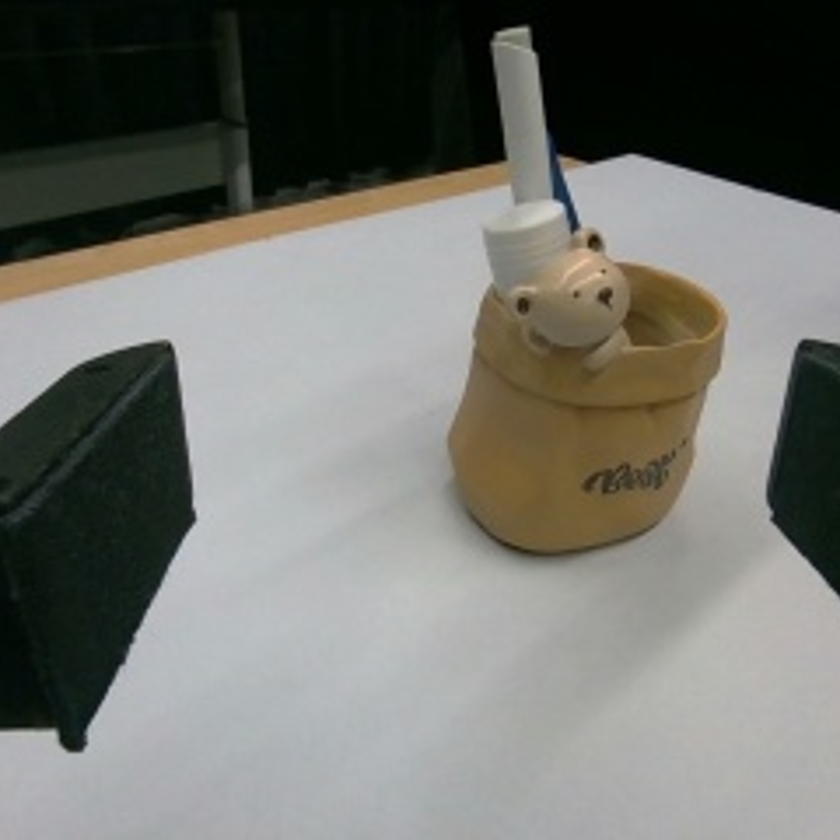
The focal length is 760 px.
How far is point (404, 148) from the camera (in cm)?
273.2
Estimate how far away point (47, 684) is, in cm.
7.1
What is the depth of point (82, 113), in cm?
194.5
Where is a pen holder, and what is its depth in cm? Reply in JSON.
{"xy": [568, 435], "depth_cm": 23.0}
